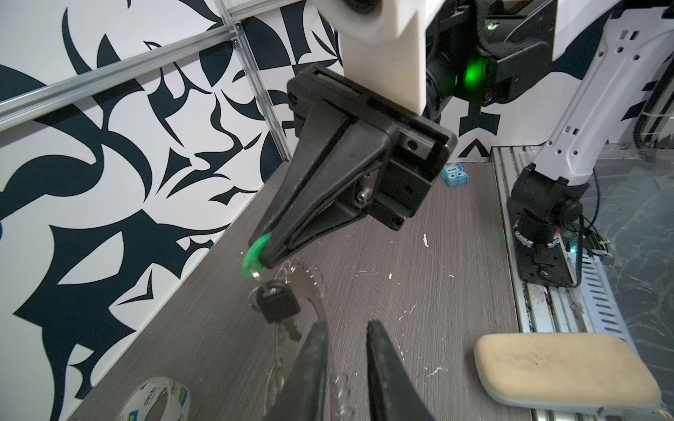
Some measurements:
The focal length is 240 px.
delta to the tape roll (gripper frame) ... Left by 265 mm; down by 320 mm; forward by 137 mm
